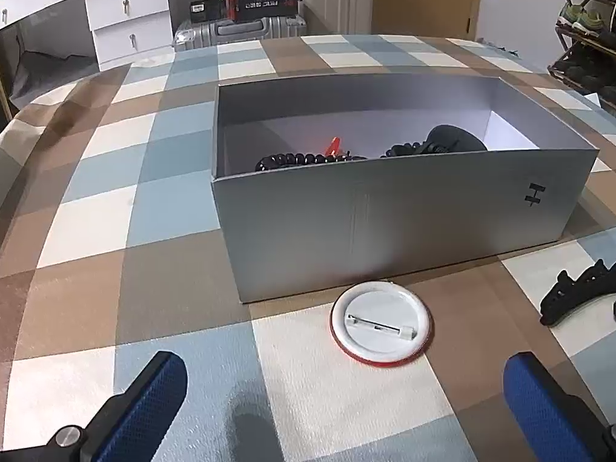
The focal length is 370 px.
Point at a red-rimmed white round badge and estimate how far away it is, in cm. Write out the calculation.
Position in the image: (379, 322)
Edges: (330, 324), (432, 324)
Apparent size = 432 − 330 = 102 px
Real size ≈ 4.3 cm
Distance = focal length × real size / apparent size = 370 × 4.3 / 102 = 15.6 cm
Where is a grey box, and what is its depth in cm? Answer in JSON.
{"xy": [305, 229], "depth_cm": 13.9}
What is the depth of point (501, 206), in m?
0.16
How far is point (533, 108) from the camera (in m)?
0.20
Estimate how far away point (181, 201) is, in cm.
21.0
